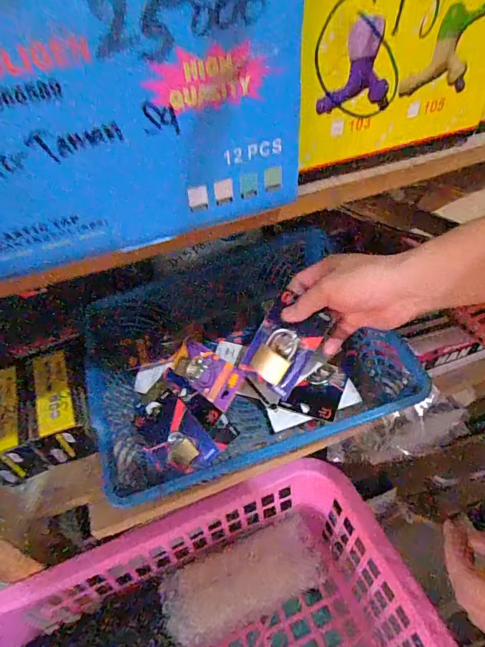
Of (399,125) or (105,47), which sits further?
(399,125)

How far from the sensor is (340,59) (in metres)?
0.216

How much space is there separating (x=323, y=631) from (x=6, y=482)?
38.4 centimetres

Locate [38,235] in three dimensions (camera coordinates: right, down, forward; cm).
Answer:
(-10.2, -4.4, 19.9)

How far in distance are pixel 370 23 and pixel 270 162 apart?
3.35 inches

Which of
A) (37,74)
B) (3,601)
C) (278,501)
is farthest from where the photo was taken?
(278,501)

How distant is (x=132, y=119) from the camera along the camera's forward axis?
18.1 cm

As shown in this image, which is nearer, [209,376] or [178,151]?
[178,151]

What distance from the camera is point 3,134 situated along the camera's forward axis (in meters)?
0.166

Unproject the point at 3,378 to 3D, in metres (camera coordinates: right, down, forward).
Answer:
(-0.261, 0.060, 0.437)

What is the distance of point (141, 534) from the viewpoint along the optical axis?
0.419 metres

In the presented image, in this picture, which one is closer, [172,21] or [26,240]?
[172,21]

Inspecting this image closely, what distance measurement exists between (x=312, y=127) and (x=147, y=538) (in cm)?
41.4

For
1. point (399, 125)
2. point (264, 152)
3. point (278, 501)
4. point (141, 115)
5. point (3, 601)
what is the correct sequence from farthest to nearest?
1. point (278, 501)
2. point (3, 601)
3. point (399, 125)
4. point (264, 152)
5. point (141, 115)

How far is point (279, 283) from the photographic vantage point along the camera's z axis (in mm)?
472

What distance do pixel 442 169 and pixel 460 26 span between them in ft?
0.312

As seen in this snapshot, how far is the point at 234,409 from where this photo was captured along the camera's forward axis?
42.4 centimetres

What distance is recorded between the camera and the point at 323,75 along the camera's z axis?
0.220 m

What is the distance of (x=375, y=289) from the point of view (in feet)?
1.022

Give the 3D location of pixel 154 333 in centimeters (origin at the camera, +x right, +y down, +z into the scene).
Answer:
(-10.3, 1.2, 47.0)

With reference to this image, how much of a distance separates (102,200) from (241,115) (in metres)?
0.081

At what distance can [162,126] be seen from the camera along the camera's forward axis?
7.41 inches

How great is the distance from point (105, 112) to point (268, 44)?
0.081 m
